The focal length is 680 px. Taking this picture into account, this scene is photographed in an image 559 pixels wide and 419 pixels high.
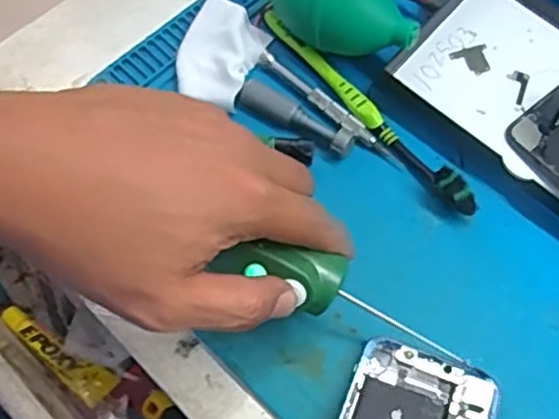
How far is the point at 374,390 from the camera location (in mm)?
339

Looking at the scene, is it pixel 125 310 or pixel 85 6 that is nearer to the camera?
pixel 125 310

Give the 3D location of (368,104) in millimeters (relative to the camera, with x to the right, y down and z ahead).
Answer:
(53, -63, 404)

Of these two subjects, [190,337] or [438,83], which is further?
[438,83]

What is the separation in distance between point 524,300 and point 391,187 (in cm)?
9.9

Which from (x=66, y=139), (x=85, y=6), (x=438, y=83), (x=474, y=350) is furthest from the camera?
(x=85, y=6)

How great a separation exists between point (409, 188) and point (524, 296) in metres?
0.089

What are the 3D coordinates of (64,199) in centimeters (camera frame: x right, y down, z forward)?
(-7.7, -0.4, 25.5)

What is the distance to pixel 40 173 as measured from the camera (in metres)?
0.254

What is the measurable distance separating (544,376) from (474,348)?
38mm

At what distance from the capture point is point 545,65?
0.410 m

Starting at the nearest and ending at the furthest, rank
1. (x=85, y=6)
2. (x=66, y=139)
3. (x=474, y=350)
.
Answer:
(x=66, y=139) → (x=474, y=350) → (x=85, y=6)

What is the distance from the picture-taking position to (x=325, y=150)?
40.1 centimetres

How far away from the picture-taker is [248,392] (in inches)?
13.95

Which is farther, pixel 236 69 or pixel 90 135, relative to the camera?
pixel 236 69

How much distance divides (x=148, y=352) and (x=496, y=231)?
203mm

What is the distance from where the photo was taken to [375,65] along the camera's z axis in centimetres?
41.7

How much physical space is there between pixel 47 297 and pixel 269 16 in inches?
9.66

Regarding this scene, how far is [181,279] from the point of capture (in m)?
0.267

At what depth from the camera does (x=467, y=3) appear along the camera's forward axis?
0.428 meters

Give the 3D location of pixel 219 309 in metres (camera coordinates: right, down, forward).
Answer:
(-0.024, 0.040, 0.277)

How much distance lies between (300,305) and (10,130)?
0.143 m

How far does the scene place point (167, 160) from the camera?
26.3 centimetres
